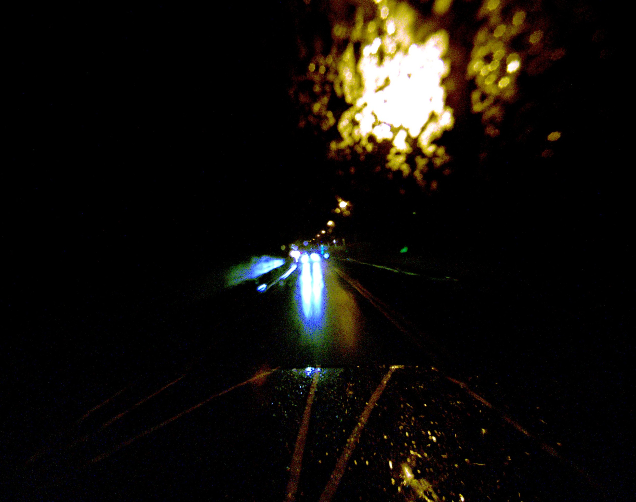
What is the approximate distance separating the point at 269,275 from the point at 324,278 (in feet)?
12.5

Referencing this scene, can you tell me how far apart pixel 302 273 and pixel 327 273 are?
2.22 m

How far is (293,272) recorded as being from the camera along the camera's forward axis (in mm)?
17755

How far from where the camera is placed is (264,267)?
48.5 feet

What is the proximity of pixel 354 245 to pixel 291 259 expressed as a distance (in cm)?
1052

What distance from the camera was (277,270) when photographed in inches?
707

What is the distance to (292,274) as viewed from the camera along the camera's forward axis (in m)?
16.7

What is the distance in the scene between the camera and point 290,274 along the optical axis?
649 inches

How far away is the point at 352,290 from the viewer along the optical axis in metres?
9.42

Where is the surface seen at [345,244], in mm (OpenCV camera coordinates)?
(5184, -1887, 44604)

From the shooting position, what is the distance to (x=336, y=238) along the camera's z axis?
172ft

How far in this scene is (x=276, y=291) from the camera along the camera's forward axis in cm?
959

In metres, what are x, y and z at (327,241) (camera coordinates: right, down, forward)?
(2.40, -3.55, 67.60)

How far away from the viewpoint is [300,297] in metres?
8.18

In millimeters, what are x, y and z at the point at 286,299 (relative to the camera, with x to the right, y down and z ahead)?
(-1169, 1635, 7928)
